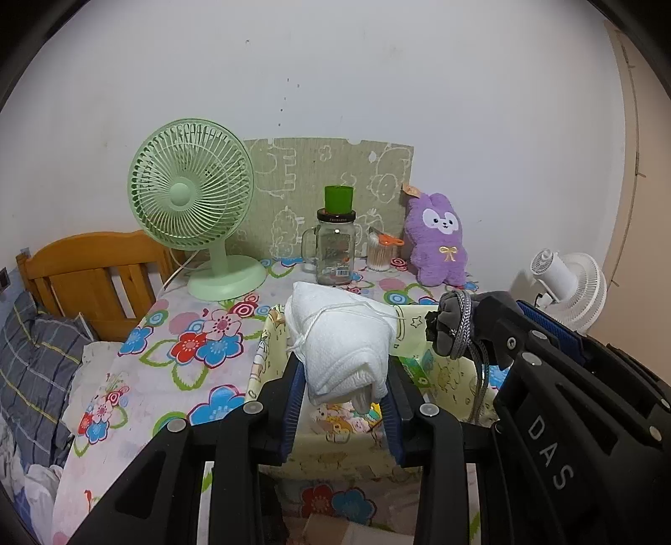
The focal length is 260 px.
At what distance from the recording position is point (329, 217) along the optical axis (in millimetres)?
439

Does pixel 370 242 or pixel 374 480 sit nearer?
pixel 374 480

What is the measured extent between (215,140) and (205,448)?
0.364 metres

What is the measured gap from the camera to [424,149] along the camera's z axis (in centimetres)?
51.1

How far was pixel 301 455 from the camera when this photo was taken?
5.69 inches

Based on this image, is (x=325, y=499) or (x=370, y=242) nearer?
(x=325, y=499)

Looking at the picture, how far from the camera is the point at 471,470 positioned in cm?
16.8

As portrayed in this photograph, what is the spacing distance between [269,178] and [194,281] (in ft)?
0.894

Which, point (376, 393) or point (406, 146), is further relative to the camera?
point (406, 146)

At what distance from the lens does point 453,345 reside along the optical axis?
12.0 cm

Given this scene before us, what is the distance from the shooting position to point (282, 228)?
580 millimetres

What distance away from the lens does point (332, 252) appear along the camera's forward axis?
46.9 cm

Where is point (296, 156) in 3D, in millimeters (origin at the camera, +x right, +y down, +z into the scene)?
(-90, -295, 498)

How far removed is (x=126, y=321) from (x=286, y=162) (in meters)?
0.698

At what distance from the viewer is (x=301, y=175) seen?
1.714ft

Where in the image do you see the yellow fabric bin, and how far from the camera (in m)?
(268, 369), 0.212 m

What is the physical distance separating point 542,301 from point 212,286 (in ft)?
2.787

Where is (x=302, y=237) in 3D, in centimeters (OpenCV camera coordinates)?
(-8.3, -13.0, 59.1)
